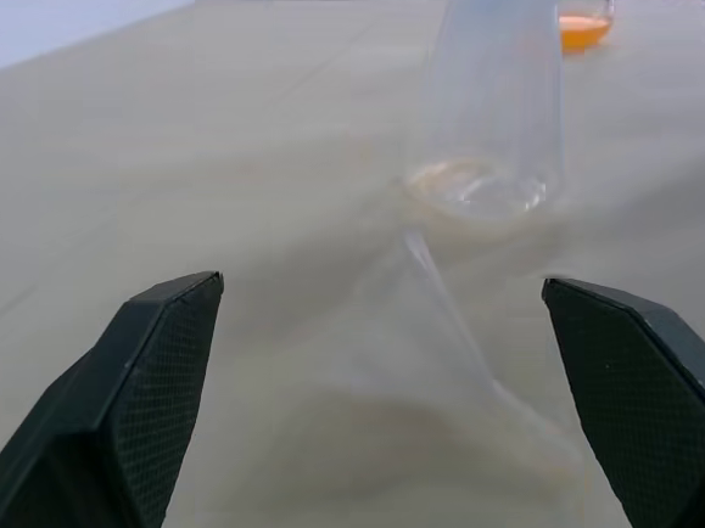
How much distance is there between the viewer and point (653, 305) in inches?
3.00

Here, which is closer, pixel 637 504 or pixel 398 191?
pixel 637 504

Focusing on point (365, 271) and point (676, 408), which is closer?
point (676, 408)

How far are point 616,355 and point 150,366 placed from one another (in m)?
0.070

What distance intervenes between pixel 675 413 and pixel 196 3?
969 millimetres

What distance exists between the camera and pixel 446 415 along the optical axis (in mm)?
149

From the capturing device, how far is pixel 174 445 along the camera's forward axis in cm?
7.3

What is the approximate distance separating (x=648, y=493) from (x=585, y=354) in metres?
0.024

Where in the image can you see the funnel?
[448, 331]

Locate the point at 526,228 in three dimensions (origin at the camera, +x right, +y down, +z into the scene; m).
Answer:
(0.086, -0.018, 0.239)

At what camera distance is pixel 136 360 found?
63 mm

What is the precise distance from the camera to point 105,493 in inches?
2.33

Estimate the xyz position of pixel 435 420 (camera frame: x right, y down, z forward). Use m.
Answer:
(0.025, 0.048, 0.148)

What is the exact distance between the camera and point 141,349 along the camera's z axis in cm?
6.5

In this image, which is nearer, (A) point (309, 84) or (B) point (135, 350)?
(B) point (135, 350)

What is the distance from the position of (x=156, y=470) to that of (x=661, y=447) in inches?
2.77

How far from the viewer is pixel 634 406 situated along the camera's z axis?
7.1 centimetres

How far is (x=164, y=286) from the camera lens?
0.271 ft
